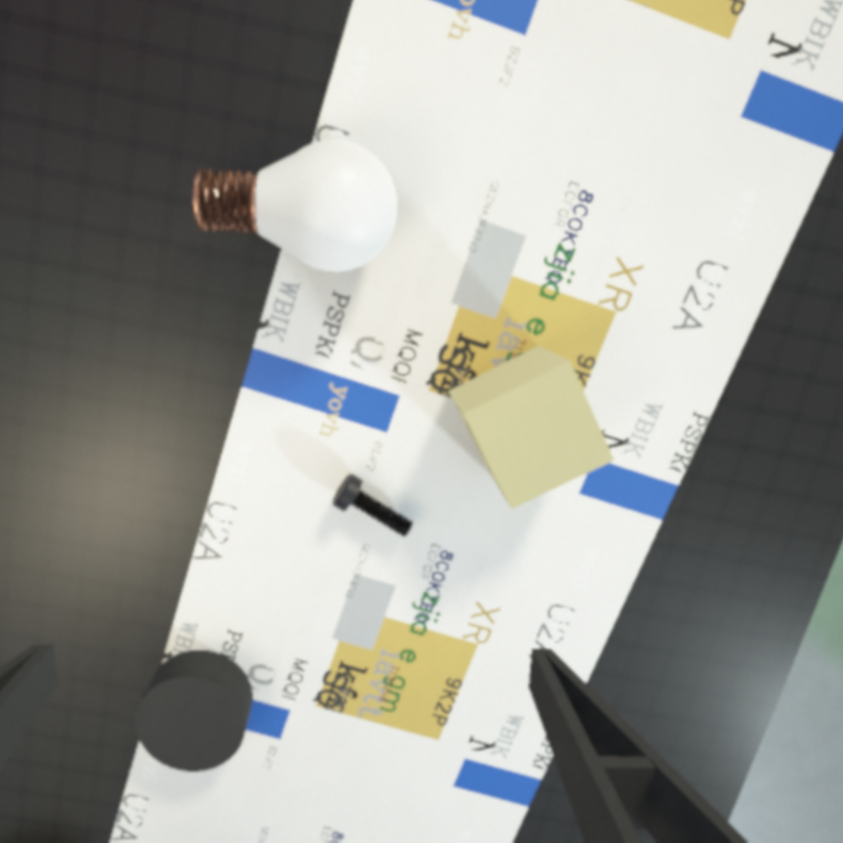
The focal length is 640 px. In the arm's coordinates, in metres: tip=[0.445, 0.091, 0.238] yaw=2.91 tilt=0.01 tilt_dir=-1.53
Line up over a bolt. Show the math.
Bolt: at (369, 505)
Spot straight below the gripper: (338, 397)
Gap right in the picture ≈ 0.017 m
Gap up in the picture ≈ -0.053 m
Picture right, in the arm's axes = (cos(yaw), sin(yaw)) = (cos(2.91), sin(2.91)) = (-0.973, 0.230)
Picture up, in the arm's axes = (-sin(yaw), cos(yaw)) = (-0.230, -0.973)
Move = gap right · picture right + gap up · picture up = 0.017 · (-0.973, 0.230) + (-0.053) · (-0.230, -0.973) = (-0.004, 0.055) m
Goal = tip + move = (0.445, 0.091) + (-0.004, 0.055) = (0.441, 0.146) m
Distance to move = √((-0.004)² + 0.055²) = 0.055 m
Already lined up (within 0.02 m)? 0.055 ≥ 0.02, so no
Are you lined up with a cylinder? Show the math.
Cylinder: at (195, 711)
Spot straight below the gripper: (338, 397)
Gap right in the picture ≈ -0.073 m
Gap up in the picture ≈ -0.164 m
Picture right, in the arm's axes = (cos(yaw), sin(yaw)) = (cos(2.91), sin(2.91)) = (-0.973, 0.230)
Picture up, in the arm's axes = (-sin(yaw), cos(yaw)) = (-0.230, -0.973)
Move = gap right · picture right + gap up · picture up = -0.073 · (-0.973, 0.230) + (-0.164) · (-0.230, -0.973) = (0.109, 0.143) m
Goal = tip + move = (0.445, 0.091) + (0.109, 0.143) = (0.554, 0.234) m
Distance to move = √(0.109² + 0.143²) = 0.180 m
Lined up (within 0.02 m)? 0.180 ≥ 0.02, so no
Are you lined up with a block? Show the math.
Block: at (532, 425)
Spot straight below the gripper: (338, 397)
Gap right in the picture ≈ 0.086 m
Gap up in the picture ≈ -0.001 m
Picture right, in the arm's axes = (cos(yaw), sin(yaw)) = (cos(2.91), sin(2.91)) = (-0.973, 0.230)
Picture up, in the arm's axes = (-sin(yaw), cos(yaw)) = (-0.230, -0.973)
Move = gap right · picture right + gap up · picture up = 0.086 · (-0.973, 0.230) + (-0.001) · (-0.230, -0.973) = (-0.083, 0.021) m
Goal = tip + move = (0.445, 0.091) + (-0.083, 0.021) = (0.362, 0.112) m
Distance to move = √((-0.083)² + 0.021²) = 0.086 m
Lined up (within 0.02 m)? 0.086 ≥ 0.02, so no
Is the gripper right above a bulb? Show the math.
Bulb: at (307, 204)
Spot straight below the gripper: (338, 397)
Gap right in the picture ≈ -0.010 m
Gap up in the picture ≈ 0.088 m
Picture right, in the arm's axes = (cos(yaw), sin(yaw)) = (cos(2.91), sin(2.91)) = (-0.973, 0.230)
Picture up, in the arm's axes = (-sin(yaw), cos(yaw)) = (-0.230, -0.973)
Move = gap right · picture right + gap up · picture up = -0.010 · (-0.973, 0.230) + 0.088 · (-0.230, -0.973) = (-0.011, -0.088) m
Goal = tip + move = (0.445, 0.091) + (-0.011, -0.088) = (0.434, 0.003) m
Distance to move = √((-0.011)² + (-0.088)²) = 0.089 m
Lined up (within 0.02 m)? 0.089 ≥ 0.02, so no
